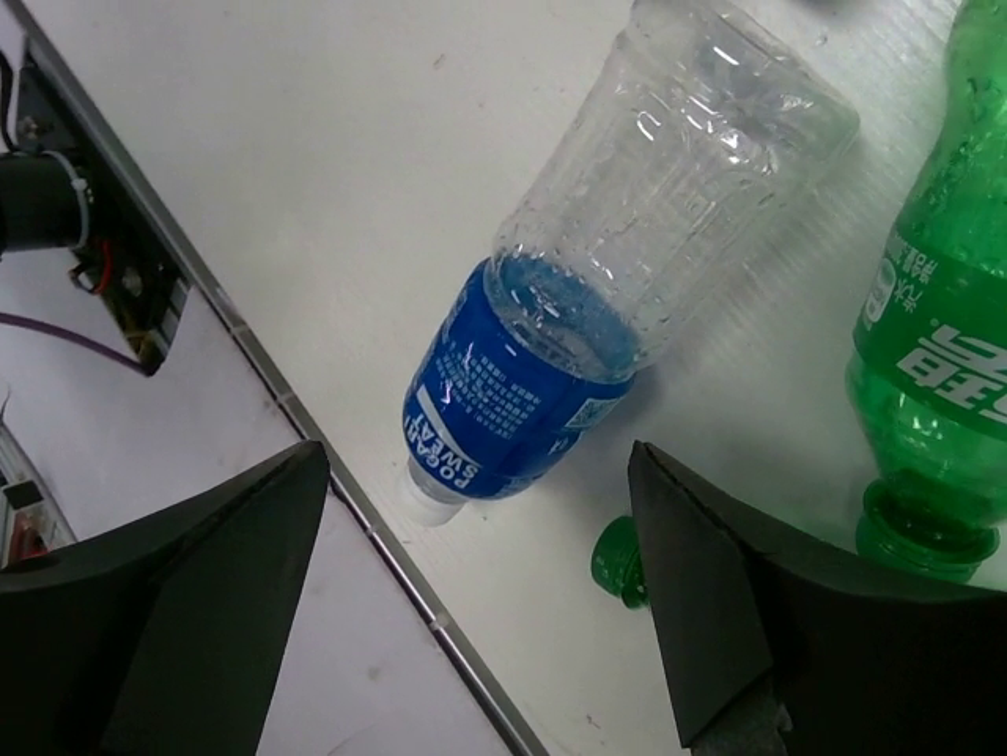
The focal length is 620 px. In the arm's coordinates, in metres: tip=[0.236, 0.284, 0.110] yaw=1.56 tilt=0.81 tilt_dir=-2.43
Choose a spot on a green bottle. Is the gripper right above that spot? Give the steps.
Green bottle: pixel (929, 366)
Going straight down, the gripper lands at: (575, 402)
Error right in the image: about 0.086 m
Error up in the image: about 0.027 m
Image right, in the arm's axes = (cos(yaw), sin(yaw)) = (cos(1.56), sin(1.56)) = (0.011, 1.000)
Image up, in the arm's axes = (-sin(yaw), cos(yaw)) = (-1.000, 0.011)
Move = error right * image right + error up * image up = 0.086 * (0.011, 1.000) + 0.027 * (-1.000, 0.011) = (-0.026, 0.086) m
Goal = tip + move = (0.236, 0.284) + (-0.026, 0.086) = (0.210, 0.370) m
Length of the move = sqrt((-0.026)^2 + 0.086^2) = 0.090 m
Lined up (within 0.02 m)? 0.090 >= 0.02, so no
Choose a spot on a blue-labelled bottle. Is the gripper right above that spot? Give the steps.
Blue-labelled bottle: pixel (666, 189)
Going straight down, the gripper lands at: (575, 402)
Error right in the image: about 0.014 m
Error up in the image: about 0.062 m
Image right, in the arm's axes = (cos(yaw), sin(yaw)) = (cos(1.56), sin(1.56)) = (0.011, 1.000)
Image up, in the arm's axes = (-sin(yaw), cos(yaw)) = (-1.000, 0.011)
Move = error right * image right + error up * image up = 0.014 * (0.011, 1.000) + 0.062 * (-1.000, 0.011) = (-0.062, 0.015) m
Goal = tip + move = (0.236, 0.284) + (-0.062, 0.015) = (0.174, 0.299) m
Length of the move = sqrt((-0.062)^2 + 0.015^2) = 0.064 m
Lined up (within 0.02 m)? 0.064 >= 0.02, so no
